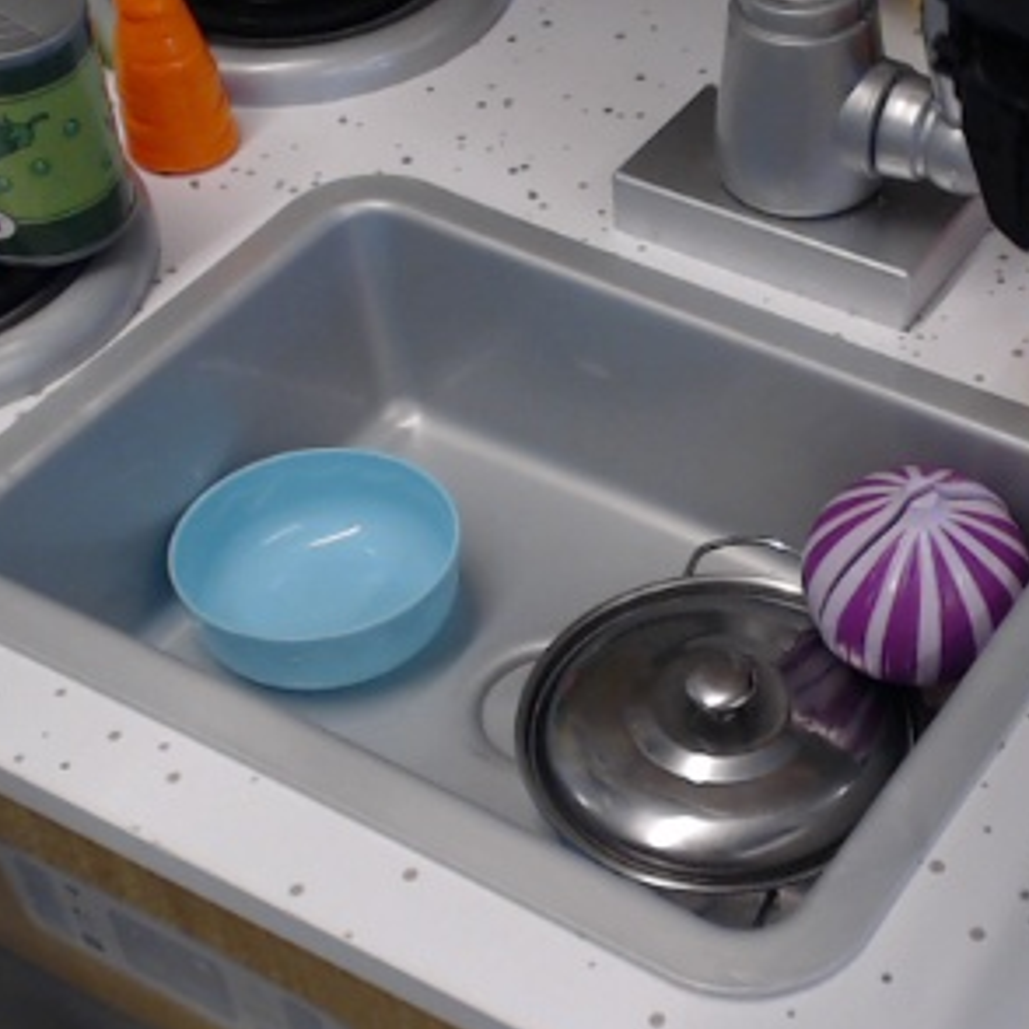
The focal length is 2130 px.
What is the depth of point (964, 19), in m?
0.46
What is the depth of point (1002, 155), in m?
0.46
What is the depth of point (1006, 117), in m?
0.45
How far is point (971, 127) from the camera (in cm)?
46.3
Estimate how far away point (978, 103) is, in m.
0.46
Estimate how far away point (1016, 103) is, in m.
0.45
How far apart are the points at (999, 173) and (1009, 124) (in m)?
0.02
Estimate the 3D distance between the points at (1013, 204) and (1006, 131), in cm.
2.5
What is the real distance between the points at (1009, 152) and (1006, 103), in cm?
1.4
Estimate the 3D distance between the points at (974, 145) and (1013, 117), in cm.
1.7
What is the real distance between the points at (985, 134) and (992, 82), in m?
0.01
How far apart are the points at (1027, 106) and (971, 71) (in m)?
0.01
